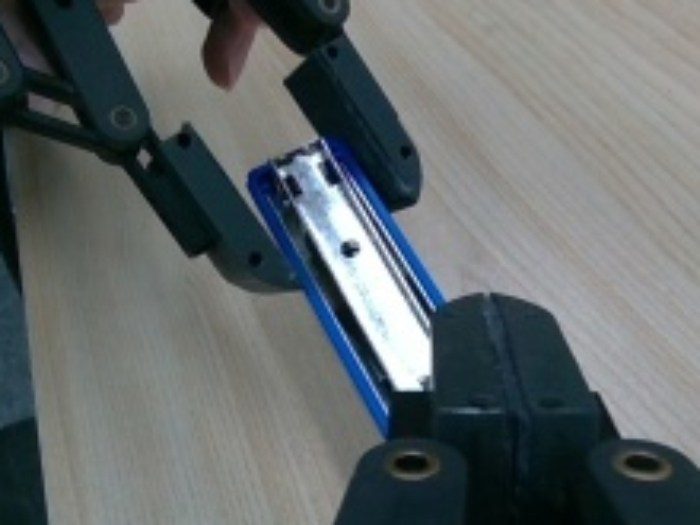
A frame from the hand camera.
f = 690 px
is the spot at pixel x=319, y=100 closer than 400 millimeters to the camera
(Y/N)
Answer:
Y
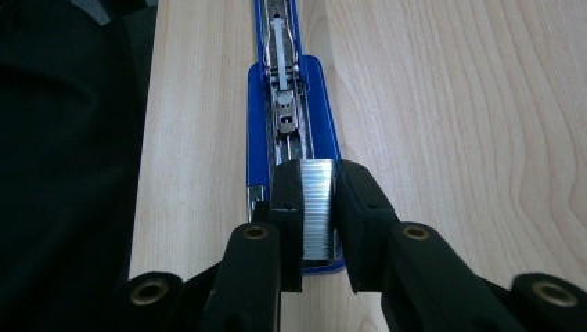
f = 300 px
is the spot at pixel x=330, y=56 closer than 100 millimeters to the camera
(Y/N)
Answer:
N
